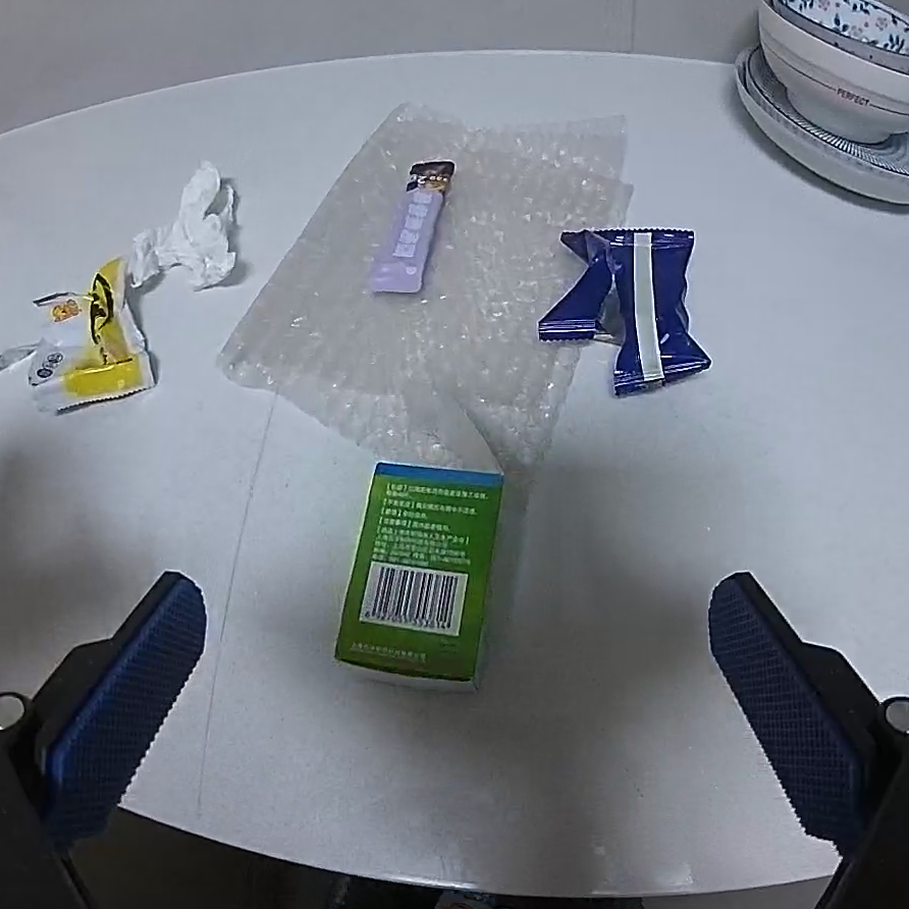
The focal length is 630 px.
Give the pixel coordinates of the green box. (423, 576)
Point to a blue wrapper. (637, 306)
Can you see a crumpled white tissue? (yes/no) Yes
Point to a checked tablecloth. The camera can't see the checked tablecloth from here.
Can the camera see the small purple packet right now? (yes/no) Yes
